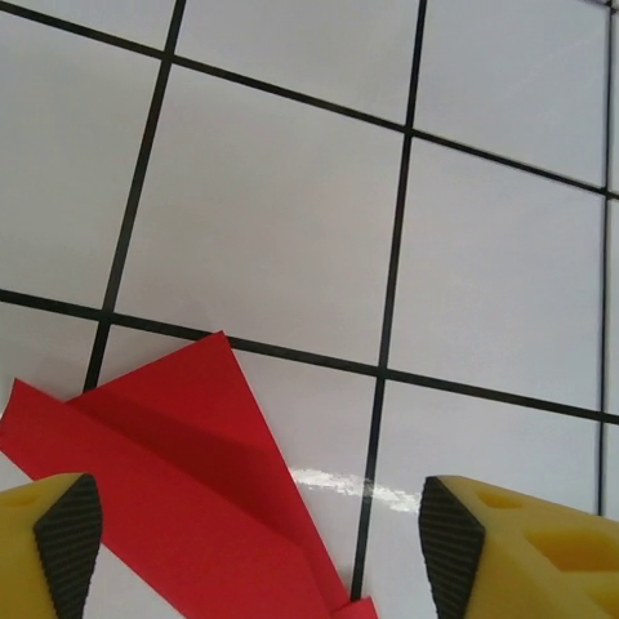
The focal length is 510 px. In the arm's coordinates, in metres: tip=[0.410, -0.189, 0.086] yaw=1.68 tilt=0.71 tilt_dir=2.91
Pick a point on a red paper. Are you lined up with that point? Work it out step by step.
Red paper: at (208, 519)
Where the gripper would land if lowered vertically: (194, 461)
Gap right in the picture ≈ 0.005 m
Gap up in the picture ≈ -0.018 m
Picture right, in the arm's axes = (cos(yaw), sin(yaw)) = (cos(1.68), sin(1.68)) = (-0.109, 0.994)
Picture up, in the arm's axes = (-sin(yaw), cos(yaw)) = (-0.994, -0.109)
Move = gap right * picture right + gap up * picture up = 0.005 * (-0.109, 0.994) + (-0.018) * (-0.994, -0.109) = (0.017, 0.007) m
New position = tip + move = (0.410, -0.189) + (0.017, 0.007) = (0.427, -0.182) m
Distance to move = sqrt(0.017^2 + 0.007^2) = 0.018 m
Lined up (within 0.02 m)? 0.018 < 0.02, so yes
